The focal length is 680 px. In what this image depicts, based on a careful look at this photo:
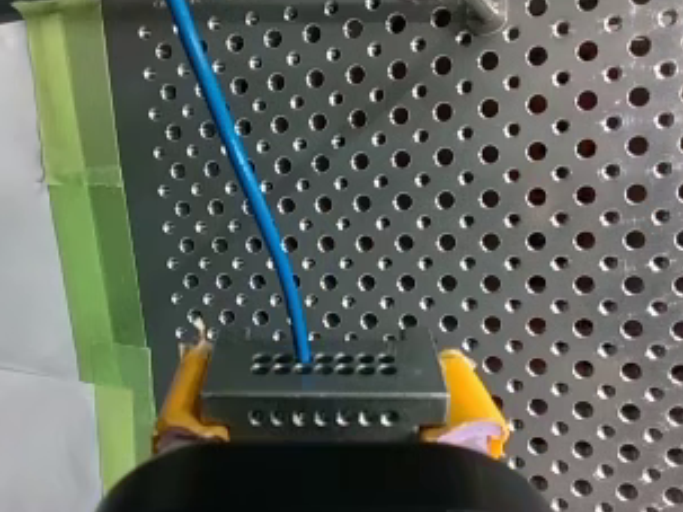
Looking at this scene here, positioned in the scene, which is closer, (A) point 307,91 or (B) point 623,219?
(B) point 623,219

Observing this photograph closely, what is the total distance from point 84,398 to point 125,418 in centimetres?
3.0

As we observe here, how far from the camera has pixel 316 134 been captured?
1.087 feet

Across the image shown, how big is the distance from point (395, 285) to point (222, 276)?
0.315 feet

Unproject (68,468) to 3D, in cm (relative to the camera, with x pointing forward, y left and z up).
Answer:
(42.6, 17.4, -13.6)

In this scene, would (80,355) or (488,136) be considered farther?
(80,355)

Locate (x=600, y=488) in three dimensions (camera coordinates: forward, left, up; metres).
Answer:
(0.328, -0.123, -0.111)

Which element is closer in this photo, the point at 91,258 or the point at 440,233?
the point at 440,233

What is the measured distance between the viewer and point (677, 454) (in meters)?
0.320

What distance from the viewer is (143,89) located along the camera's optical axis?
1.160 ft

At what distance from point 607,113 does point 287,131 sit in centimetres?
14.5

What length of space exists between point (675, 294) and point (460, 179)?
104 millimetres

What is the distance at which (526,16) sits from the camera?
0.296m

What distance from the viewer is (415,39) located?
0.310m

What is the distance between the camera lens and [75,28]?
14.10 inches

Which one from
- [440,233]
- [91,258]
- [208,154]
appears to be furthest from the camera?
[91,258]

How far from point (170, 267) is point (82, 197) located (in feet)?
0.213

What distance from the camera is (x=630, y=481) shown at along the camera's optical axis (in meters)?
0.323

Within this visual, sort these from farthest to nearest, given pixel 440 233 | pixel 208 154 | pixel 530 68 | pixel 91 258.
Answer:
pixel 91 258 > pixel 208 154 > pixel 440 233 > pixel 530 68

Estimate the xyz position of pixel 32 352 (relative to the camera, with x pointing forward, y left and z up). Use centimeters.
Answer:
(41.3, 19.1, -6.0)

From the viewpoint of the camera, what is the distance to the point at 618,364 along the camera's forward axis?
1.027 ft

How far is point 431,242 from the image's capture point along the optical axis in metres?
0.326

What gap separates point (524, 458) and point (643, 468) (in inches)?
2.08
